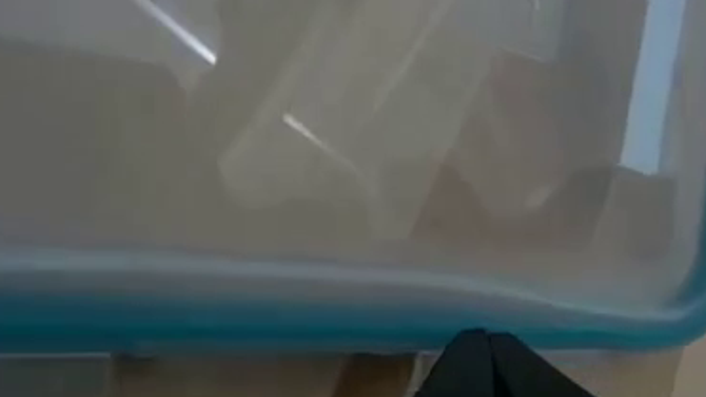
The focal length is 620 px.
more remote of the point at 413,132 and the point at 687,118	The point at 687,118.
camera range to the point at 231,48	112 millimeters.
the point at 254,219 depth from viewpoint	110 millimeters.
